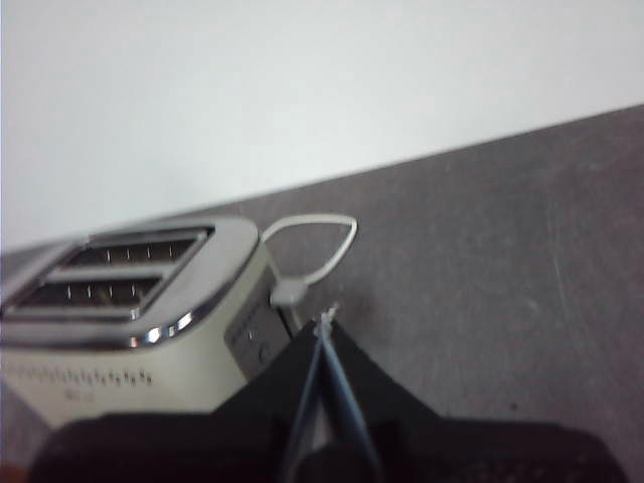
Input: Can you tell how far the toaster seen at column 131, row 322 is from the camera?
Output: I'd estimate 301 mm.
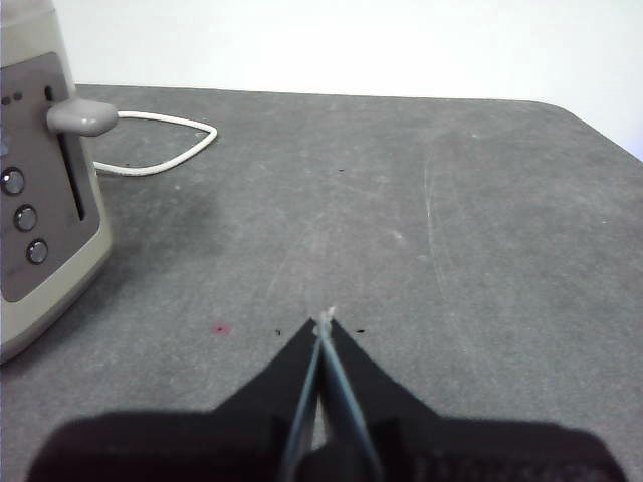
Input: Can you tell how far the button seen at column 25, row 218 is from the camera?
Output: I'd estimate 229 mm.
